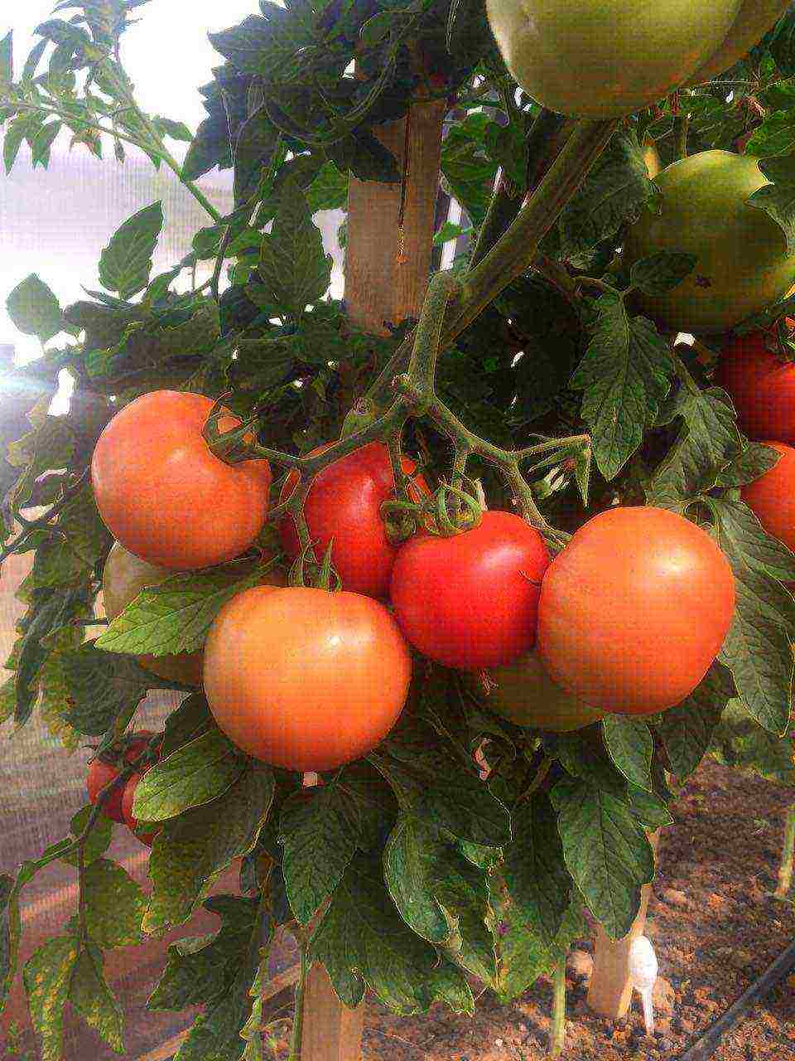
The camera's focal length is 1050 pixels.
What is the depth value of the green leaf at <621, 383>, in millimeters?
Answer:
435 millimeters
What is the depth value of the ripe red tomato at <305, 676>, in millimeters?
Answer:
371 millimeters
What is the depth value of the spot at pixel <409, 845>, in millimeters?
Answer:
442 millimeters
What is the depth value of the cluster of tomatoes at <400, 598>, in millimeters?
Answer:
396 millimeters
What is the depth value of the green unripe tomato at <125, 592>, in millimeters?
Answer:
438 millimeters
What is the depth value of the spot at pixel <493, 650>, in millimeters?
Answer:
387 millimeters
